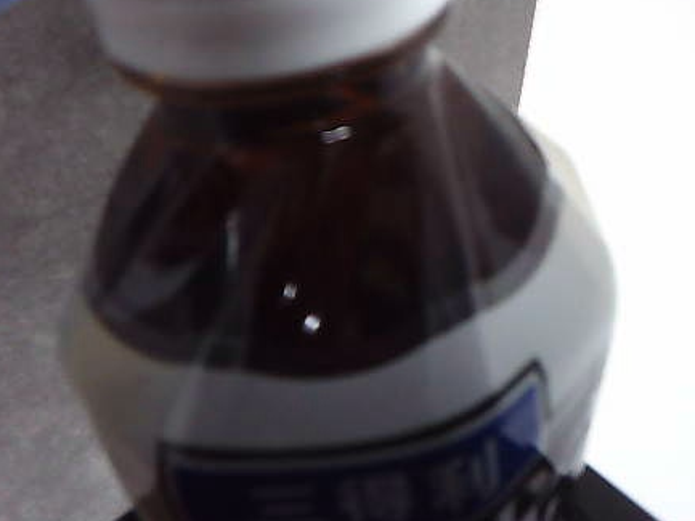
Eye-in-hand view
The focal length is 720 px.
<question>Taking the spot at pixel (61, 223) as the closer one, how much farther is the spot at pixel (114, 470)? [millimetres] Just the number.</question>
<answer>83</answer>
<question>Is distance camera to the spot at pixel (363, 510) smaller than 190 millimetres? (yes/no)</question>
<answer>yes</answer>
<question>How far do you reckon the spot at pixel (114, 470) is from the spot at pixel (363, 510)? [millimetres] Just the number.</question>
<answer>317</answer>
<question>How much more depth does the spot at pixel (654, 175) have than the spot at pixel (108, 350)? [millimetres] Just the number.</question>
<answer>289</answer>
